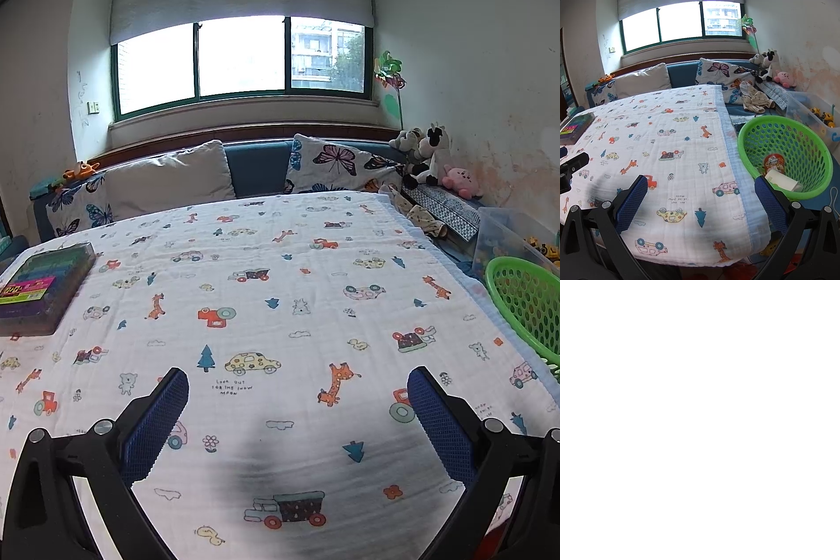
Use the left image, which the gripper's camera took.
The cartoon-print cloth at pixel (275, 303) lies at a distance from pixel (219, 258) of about 0.135m.
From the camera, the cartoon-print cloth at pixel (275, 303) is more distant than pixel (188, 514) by 0.188m.
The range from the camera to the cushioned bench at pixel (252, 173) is 1.250m.
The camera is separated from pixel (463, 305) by 0.297m.
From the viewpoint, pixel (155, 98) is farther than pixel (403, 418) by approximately 1.413m.
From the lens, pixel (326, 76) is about 1.699m away.
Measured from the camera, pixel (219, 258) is 0.407m away.
